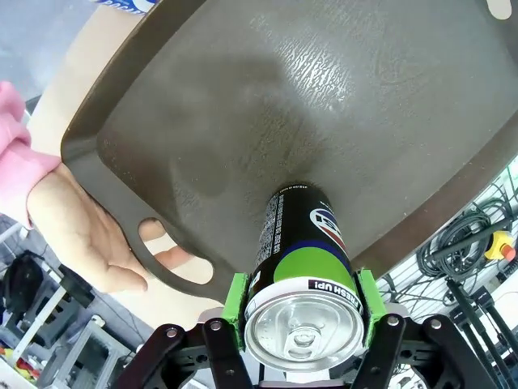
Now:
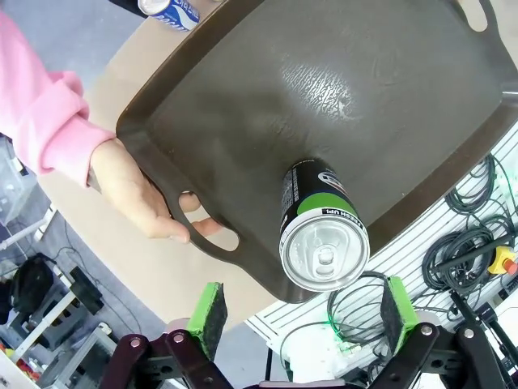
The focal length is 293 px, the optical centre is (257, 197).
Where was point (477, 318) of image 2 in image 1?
[473, 304]
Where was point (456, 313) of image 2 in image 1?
[451, 298]
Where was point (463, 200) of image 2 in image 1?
hidden
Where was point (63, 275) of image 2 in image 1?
[52, 271]
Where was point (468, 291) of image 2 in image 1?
[464, 277]
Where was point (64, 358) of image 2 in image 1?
[61, 354]
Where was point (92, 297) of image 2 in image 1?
[82, 290]
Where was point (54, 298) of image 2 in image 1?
[45, 295]
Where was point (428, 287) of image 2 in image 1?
[423, 274]
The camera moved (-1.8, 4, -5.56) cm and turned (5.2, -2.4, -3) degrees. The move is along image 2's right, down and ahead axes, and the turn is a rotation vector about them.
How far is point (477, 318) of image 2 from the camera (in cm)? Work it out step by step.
Match in image 1: (473, 304)
Lens distortion: too large to triangulate
Depth by eye ~ 67.6 cm
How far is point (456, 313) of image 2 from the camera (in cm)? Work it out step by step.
Match in image 1: (451, 298)
Lens distortion: too large to triangulate
Depth by eye ~ 70.2 cm
